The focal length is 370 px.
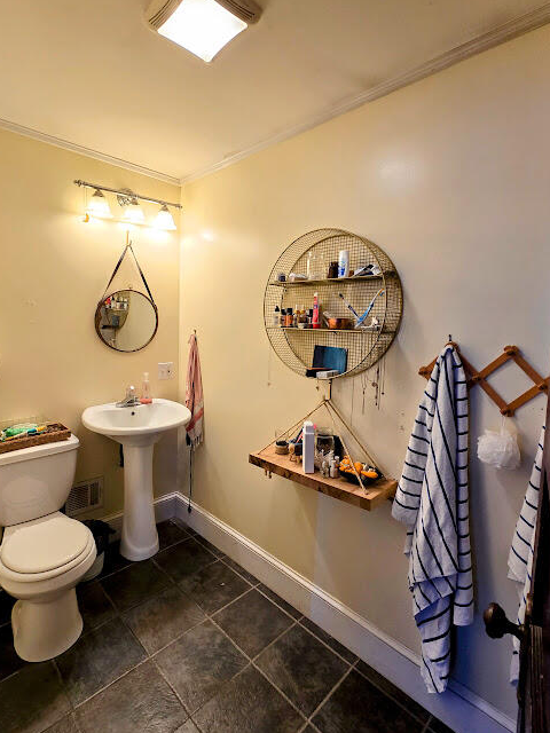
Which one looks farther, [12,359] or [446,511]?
[12,359]

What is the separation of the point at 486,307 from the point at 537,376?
0.29 metres

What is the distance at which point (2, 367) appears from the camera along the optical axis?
6.52 feet

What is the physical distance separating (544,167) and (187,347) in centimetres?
222

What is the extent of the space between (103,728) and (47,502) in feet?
3.40

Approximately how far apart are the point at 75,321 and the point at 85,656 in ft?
5.72

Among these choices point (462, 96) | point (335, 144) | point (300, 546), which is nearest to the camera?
point (462, 96)

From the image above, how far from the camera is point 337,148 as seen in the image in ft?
5.72

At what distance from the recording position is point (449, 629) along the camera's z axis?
1484mm

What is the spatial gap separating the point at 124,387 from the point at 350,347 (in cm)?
162

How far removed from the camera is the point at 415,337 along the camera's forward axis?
5.14 ft

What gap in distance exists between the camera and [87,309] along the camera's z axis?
2302 millimetres

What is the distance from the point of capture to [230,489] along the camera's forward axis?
97.1 inches

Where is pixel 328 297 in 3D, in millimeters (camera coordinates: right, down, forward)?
(258, -345, 1833)

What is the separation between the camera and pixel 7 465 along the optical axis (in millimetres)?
1839

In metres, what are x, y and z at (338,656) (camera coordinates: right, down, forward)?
(0.29, 1.36, 1.83)

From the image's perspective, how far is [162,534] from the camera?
269 cm

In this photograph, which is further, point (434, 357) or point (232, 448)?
point (232, 448)

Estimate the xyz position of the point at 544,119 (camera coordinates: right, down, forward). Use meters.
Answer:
(0.87, -0.80, 1.22)

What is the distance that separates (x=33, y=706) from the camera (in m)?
1.51

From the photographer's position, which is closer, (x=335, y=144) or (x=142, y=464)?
(x=335, y=144)

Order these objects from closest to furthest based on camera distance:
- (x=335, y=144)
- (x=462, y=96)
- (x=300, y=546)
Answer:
(x=462, y=96), (x=335, y=144), (x=300, y=546)

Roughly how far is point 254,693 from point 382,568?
744 mm
